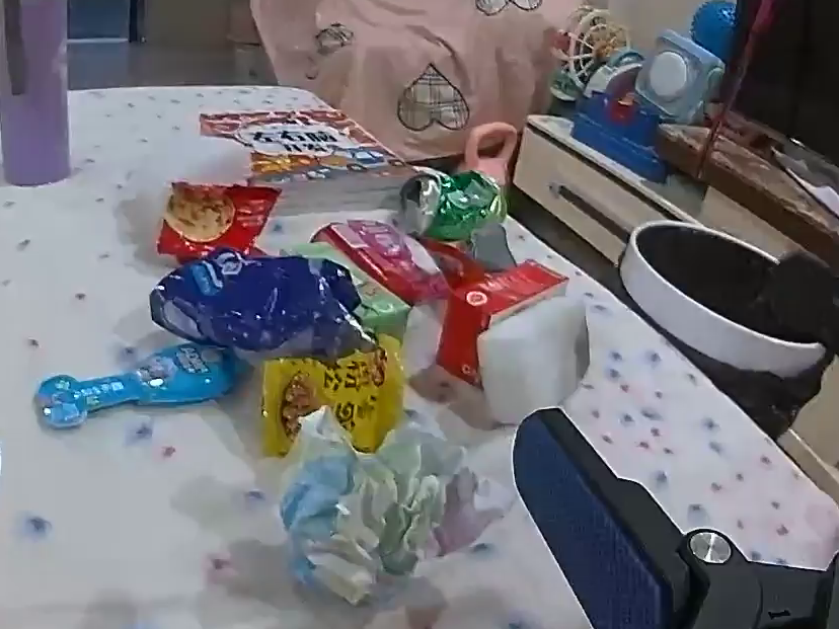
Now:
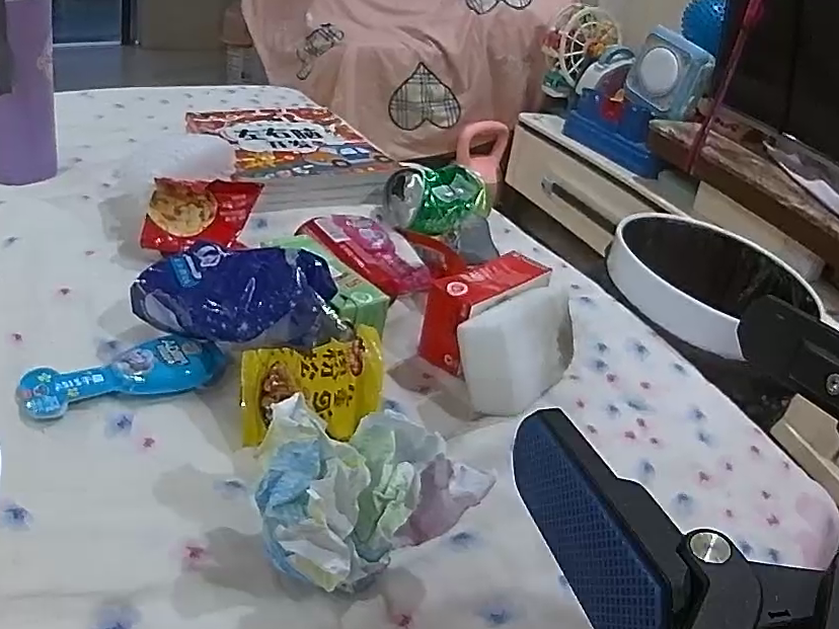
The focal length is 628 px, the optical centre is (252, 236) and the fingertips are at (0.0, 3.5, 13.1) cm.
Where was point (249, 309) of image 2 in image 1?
[272, 319]
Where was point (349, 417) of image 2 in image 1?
[371, 428]
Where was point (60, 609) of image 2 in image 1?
[81, 621]
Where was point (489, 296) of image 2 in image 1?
[508, 305]
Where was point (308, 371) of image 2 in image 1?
[332, 382]
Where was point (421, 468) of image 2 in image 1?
[445, 481]
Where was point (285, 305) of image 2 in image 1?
[308, 315]
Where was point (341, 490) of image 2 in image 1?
[369, 505]
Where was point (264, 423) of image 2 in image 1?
[286, 434]
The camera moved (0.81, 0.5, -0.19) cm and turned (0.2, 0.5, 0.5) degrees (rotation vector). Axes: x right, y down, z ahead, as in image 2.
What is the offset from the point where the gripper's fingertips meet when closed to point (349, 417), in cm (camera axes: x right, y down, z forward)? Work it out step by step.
Same point in image 1: (371, 428)
Lens distortion: too large to triangulate
Depth ≈ 27.6 cm
Right of the camera ≈ 4.4 cm
Down from the camera ≈ 8.3 cm
From the fingertips = (right, down, depth) - fingertips = (4.4, 8.3, 27.6) - (0.0, 3.5, 13.1) = (4.4, 4.8, 14.5) cm
If I closed now, would that point be between the fingertips? no
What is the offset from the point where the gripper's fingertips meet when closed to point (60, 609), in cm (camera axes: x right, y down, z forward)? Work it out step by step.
Same point in image 1: (81, 621)
Lens distortion: too large to triangulate
Depth ≈ 19.4 cm
Right of the camera ≈ -7.1 cm
Down from the camera ≈ 13.8 cm
From the fingertips = (right, down, depth) - fingertips = (-7.1, 13.8, 19.4) - (0.0, 3.5, 13.1) = (-7.1, 10.3, 6.3) cm
If I closed now, would that point be between the fingertips? no
